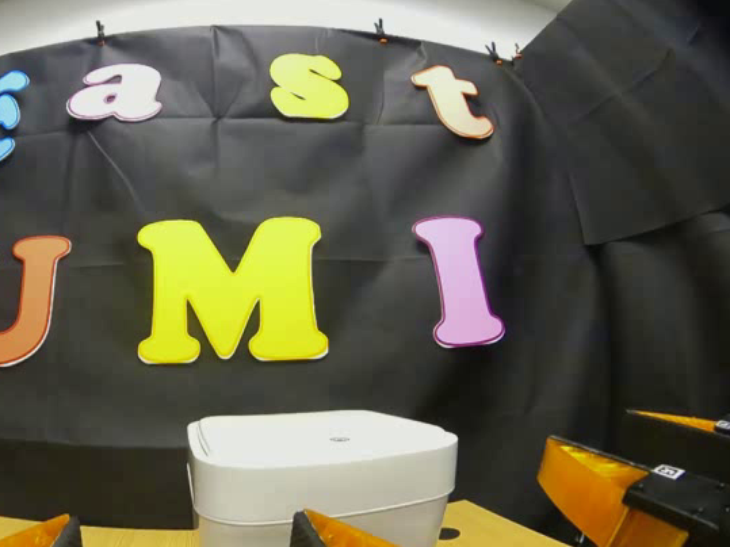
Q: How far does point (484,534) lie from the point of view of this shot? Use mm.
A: 593 mm
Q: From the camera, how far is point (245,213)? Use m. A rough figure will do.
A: 0.81 m
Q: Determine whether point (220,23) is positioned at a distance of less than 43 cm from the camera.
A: no
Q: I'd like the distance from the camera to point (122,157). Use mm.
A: 768 mm
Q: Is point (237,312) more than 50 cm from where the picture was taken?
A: yes
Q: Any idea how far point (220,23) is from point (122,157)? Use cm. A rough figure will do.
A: 60 cm
